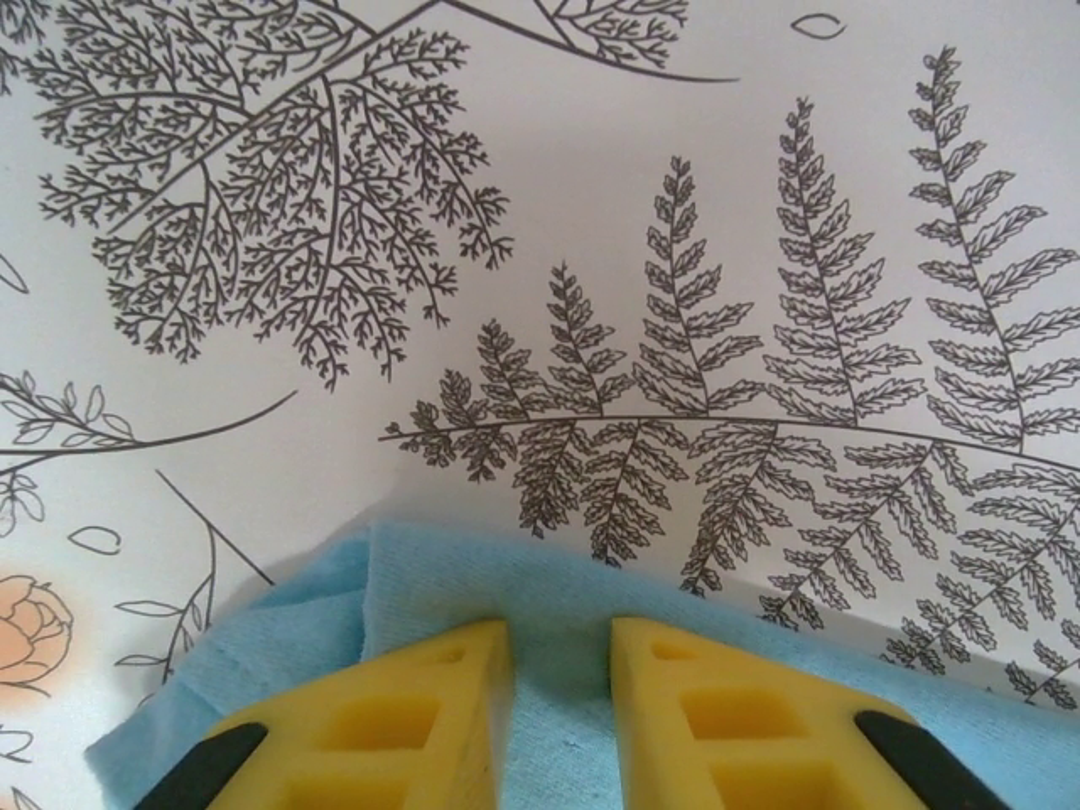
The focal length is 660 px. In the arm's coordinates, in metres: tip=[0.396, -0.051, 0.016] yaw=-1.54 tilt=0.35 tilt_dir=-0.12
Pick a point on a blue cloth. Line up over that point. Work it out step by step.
Blue cloth: at (392, 586)
Spot straight below the gripper: (558, 646)
Offset right in the picture ≈ -0.023 m
Offset up in the picture ≈ 0.011 m
Picture right, in the arm's axes = (cos(yaw), sin(yaw)) = (cos(-1.54), sin(-1.54)) = (0.031, -1.000)
Picture up, in the arm's axes = (-sin(yaw), cos(yaw)) = (1.000, 0.031)
Move = offset right × picture right + offset up × picture up = -0.023 × (0.031, -1.000) + 0.011 × (1.000, 0.031) = (0.010, 0.023) m
Target = tip + move = (0.396, -0.051) + (0.010, 0.023) = (0.406, -0.028) m
Length of the move = √(0.010² + 0.023²) = 0.025 m
Already lined up (within 0.02 m)? 0.025 ≥ 0.02, so no
